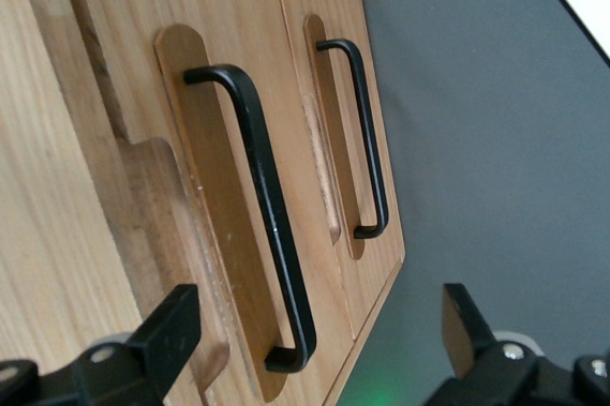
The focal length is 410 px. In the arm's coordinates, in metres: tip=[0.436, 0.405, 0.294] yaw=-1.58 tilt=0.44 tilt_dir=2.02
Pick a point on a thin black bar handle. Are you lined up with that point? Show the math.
Thin black bar handle: at (281, 360)
Where the gripper would land: (450, 111)
Offset right in the picture ≈ -0.043 m
Offset up in the picture ≈ -0.082 m
Picture right, in the arm's axes = (cos(yaw), sin(yaw)) = (cos(-1.58), sin(-1.58)) = (-0.009, -1.000)
Picture up, in the arm's axes = (-sin(yaw), cos(yaw)) = (1.000, -0.009)
Move = offset right × picture right + offset up × picture up = -0.043 × (-0.009, -1.000) + (-0.082) × (1.000, -0.009) = (-0.082, 0.044) m
Goal = tip + move = (0.436, 0.405) + (-0.082, 0.044) = (0.354, 0.449) m
Length of the move = √((-0.082)² + 0.044²) = 0.093 m
Lined up (within 0.02 m)? 0.093 ≥ 0.02, so no
